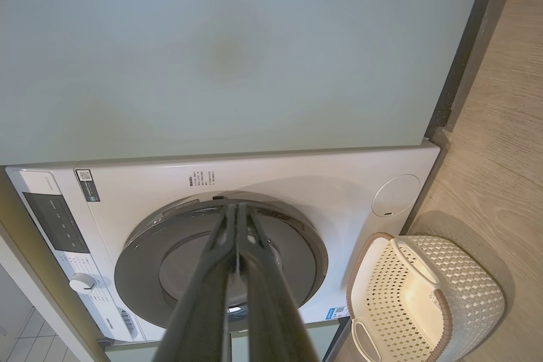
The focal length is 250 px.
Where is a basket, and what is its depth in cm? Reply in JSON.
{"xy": [467, 286], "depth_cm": 38.4}
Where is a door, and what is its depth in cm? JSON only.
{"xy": [301, 256], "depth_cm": 54.5}
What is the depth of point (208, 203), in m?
0.44
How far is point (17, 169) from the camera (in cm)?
40.1
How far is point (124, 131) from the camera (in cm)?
38.6
